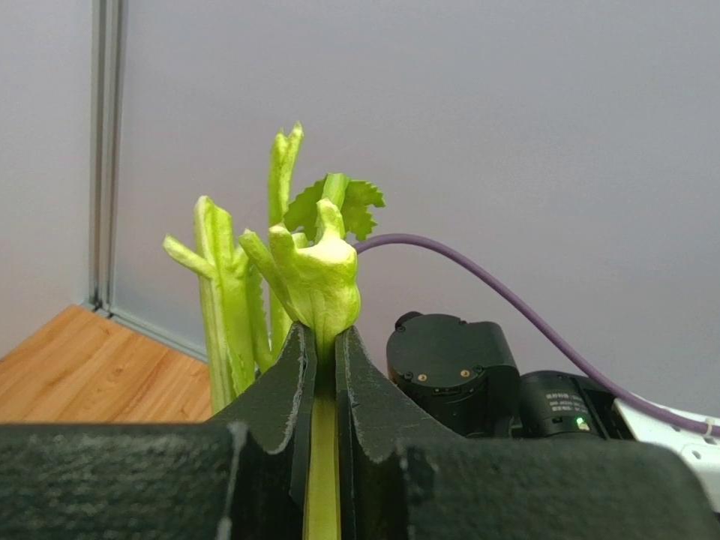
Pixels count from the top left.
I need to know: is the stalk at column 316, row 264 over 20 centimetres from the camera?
no
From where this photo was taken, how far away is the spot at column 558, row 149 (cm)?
Roughly 57.2 centimetres from the viewpoint.
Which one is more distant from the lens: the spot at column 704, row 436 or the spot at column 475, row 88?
The spot at column 475, row 88 is farther.
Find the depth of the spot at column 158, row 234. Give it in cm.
I'd say 77.9 centimetres.
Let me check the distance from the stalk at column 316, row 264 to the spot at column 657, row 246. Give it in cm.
My estimate is 59.6 centimetres.
